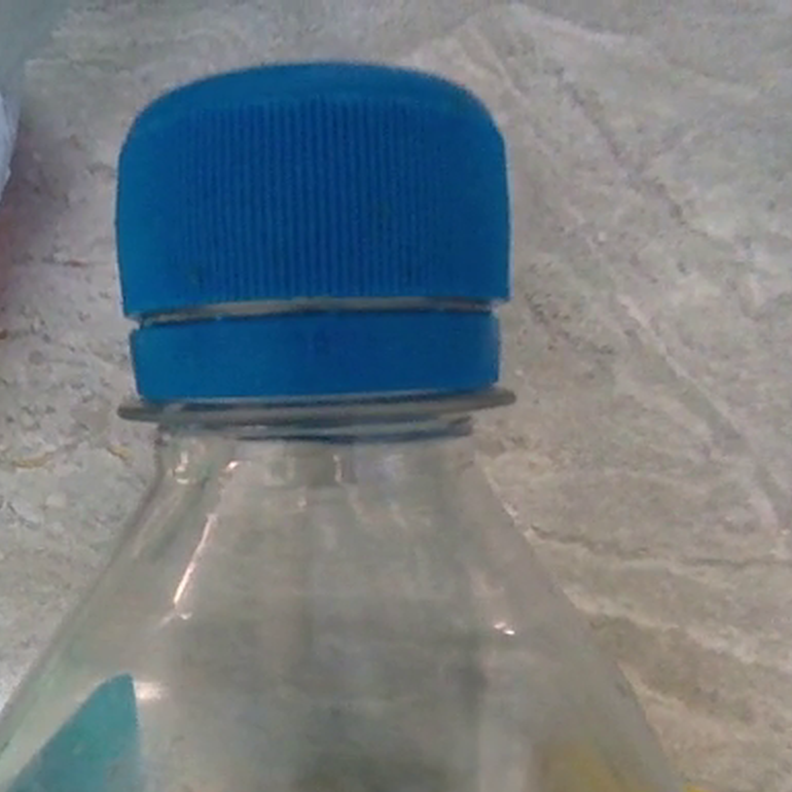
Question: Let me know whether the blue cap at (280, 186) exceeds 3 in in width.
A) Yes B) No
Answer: B

